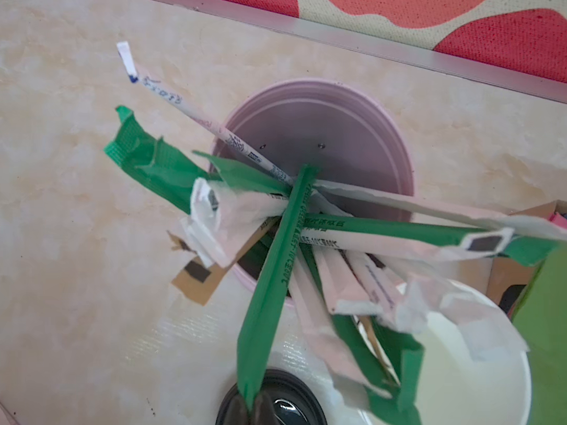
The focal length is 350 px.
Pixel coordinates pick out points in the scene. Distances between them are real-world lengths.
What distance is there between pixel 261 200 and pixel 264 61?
0.28 m

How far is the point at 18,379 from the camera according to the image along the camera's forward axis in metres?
0.28

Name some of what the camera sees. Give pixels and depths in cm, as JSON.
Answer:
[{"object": "lidless white cup", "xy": [464, 404], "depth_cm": 18.6}, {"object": "green wrapped stirrer", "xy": [278, 273], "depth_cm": 11.8}]

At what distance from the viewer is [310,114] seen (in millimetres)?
201

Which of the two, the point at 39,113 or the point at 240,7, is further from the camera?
the point at 240,7

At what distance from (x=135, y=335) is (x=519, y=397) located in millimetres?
267

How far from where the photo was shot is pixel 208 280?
98mm

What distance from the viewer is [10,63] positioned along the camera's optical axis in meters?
0.34

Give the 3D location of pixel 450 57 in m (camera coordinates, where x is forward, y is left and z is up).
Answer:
(0.397, -0.177, 0.156)

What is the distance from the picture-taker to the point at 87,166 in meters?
0.32

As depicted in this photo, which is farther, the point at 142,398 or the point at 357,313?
the point at 142,398

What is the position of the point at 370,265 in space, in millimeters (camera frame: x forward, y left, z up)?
(119, -28, -16)

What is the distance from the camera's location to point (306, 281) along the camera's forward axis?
0.12m

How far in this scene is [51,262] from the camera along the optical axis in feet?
0.98

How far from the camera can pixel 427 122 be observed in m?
0.36

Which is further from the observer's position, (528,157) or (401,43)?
(401,43)

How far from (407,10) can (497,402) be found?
33.2 cm

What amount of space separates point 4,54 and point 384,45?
0.40 meters
